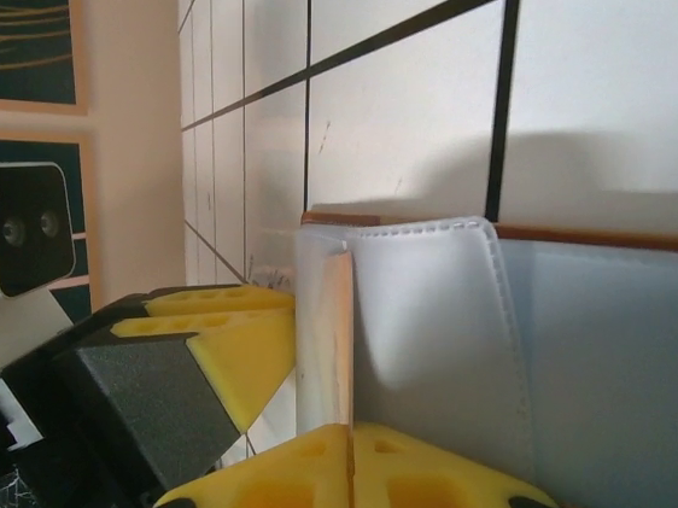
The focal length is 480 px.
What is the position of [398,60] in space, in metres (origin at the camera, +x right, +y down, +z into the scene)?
(0.014, -0.046, 0.114)

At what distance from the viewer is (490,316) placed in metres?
0.077

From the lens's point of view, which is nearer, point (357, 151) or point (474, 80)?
point (474, 80)

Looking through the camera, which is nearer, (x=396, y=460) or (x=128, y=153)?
(x=396, y=460)

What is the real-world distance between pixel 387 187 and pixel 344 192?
0.027 metres

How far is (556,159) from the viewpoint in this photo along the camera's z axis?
0.073 m

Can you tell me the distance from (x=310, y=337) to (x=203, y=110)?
0.303 metres

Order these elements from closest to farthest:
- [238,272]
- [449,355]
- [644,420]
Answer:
[644,420] → [449,355] → [238,272]

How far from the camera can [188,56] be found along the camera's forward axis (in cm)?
46.0

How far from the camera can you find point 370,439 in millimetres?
80

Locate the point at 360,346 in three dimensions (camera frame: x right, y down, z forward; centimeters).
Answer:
(0.5, 2.1, 10.9)

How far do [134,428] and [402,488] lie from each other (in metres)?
0.109

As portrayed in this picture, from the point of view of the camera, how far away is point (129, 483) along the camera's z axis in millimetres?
157

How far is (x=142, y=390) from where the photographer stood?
144mm

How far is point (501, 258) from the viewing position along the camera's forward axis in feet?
0.247

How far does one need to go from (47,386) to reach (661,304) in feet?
0.532

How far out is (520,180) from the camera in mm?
80

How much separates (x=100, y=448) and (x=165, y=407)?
3.2 centimetres

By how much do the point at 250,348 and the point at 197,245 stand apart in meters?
0.341

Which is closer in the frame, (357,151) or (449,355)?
(449,355)

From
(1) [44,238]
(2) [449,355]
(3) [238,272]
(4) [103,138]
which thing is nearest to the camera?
(2) [449,355]

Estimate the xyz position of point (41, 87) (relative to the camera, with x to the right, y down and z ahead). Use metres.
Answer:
(-0.325, -0.182, 0.525)

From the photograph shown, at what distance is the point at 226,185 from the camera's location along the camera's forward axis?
317 mm
